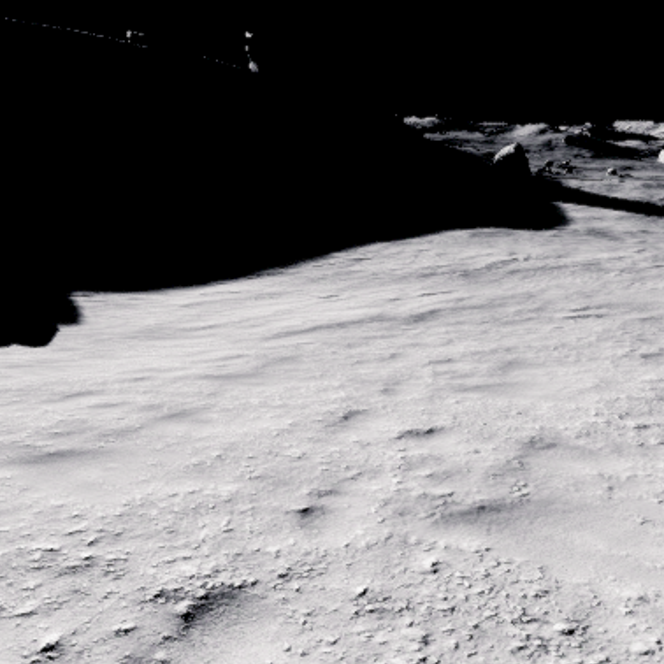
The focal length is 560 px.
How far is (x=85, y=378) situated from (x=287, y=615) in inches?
299

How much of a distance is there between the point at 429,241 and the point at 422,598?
31263 mm

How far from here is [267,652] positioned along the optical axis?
2671 mm

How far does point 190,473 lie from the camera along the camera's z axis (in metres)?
5.02

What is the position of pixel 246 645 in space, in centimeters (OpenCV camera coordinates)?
(-45, 165, 272)

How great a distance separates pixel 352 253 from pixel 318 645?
2808 centimetres

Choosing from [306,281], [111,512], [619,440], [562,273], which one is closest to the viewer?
[111,512]

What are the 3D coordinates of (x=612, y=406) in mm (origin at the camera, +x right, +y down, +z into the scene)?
(3389, 957, 7128)

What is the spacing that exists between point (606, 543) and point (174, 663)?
9.80ft

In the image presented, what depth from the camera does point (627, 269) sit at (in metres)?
22.2

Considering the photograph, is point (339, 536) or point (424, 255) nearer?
point (339, 536)

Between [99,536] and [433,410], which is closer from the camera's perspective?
[99,536]

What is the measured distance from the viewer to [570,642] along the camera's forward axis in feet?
9.35

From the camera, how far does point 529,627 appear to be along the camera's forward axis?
296 cm

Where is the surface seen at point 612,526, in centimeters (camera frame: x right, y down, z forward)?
(203, 143, 413)

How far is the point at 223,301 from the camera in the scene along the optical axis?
66.6 feet

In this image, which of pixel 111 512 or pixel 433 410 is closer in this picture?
pixel 111 512

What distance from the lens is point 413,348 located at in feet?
38.3

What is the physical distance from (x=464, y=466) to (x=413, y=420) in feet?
5.10

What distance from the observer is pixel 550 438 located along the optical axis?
600cm

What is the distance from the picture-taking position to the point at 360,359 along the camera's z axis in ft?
35.4

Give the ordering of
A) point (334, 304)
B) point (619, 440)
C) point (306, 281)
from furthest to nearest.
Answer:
point (306, 281), point (334, 304), point (619, 440)

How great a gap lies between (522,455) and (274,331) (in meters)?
9.89
